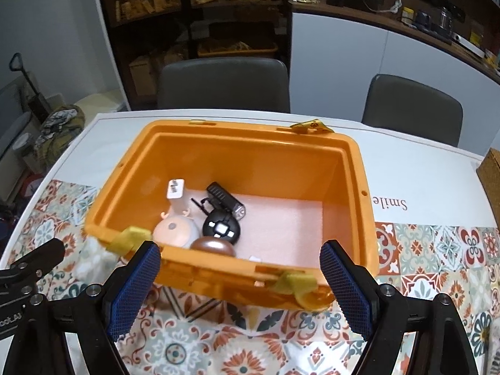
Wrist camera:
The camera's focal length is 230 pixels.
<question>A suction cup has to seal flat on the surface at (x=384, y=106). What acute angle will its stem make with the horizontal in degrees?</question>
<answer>23</answer>
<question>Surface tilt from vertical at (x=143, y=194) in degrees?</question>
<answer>1</answer>
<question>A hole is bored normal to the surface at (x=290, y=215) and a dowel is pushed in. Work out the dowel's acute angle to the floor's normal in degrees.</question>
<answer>3</answer>
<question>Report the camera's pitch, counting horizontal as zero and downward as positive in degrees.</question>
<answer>52</answer>
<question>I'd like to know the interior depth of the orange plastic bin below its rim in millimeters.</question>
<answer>141</answer>
